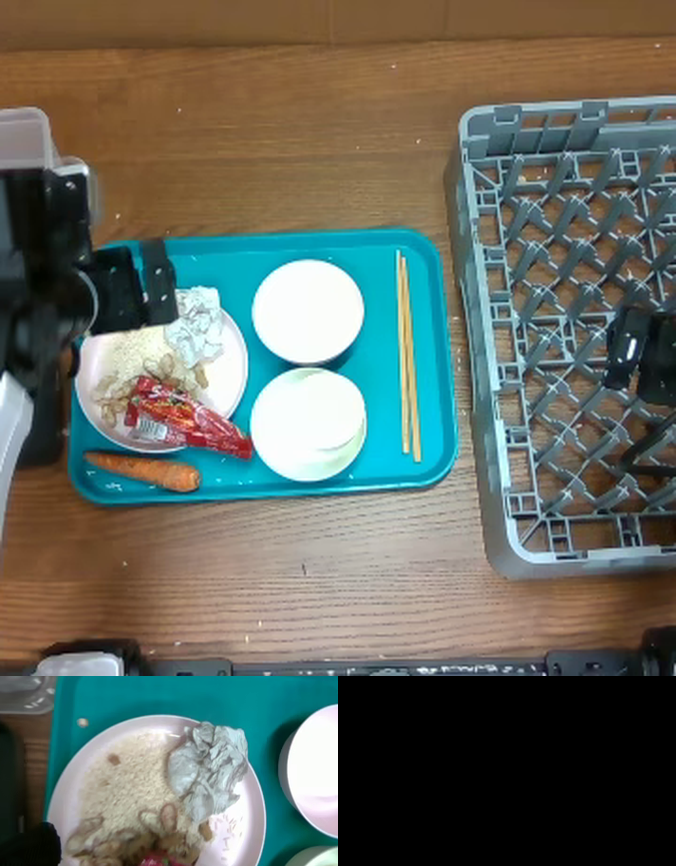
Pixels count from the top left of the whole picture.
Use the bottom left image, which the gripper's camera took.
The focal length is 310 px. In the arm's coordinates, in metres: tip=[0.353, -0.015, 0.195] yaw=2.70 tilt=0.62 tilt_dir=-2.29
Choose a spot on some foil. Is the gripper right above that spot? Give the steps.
Foil: pixel (208, 763)
Going straight down, the gripper lands at: (165, 797)
Gap right in the image ~ 0.030 m
Gap up in the image ~ 0.030 m
Image right, in the arm's axes = (cos(yaw), sin(yaw)) = (cos(2.70), sin(2.70)) = (-0.904, 0.427)
Image up, in the arm's axes = (-sin(yaw), cos(yaw)) = (-0.427, -0.904)
Move = gap right * image right + gap up * image up = 0.030 * (-0.904, 0.427) + 0.030 * (-0.427, -0.904) = (-0.040, -0.014) m
Target = tip + move = (0.353, -0.015) + (-0.040, -0.014) = (0.313, -0.029) m
Distance to move = sqrt((-0.040)**2 + (-0.014)**2) = 0.042 m
Lined up (within 0.02 m)? 0.042 >= 0.02, so no
